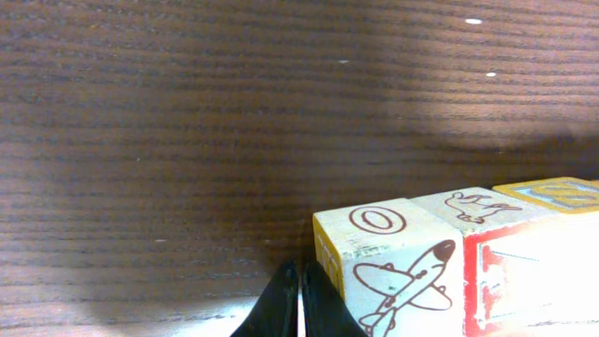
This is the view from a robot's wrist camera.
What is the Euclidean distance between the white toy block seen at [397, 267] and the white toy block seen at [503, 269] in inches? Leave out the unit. 1.2
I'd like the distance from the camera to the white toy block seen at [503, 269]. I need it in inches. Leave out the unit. 3.1
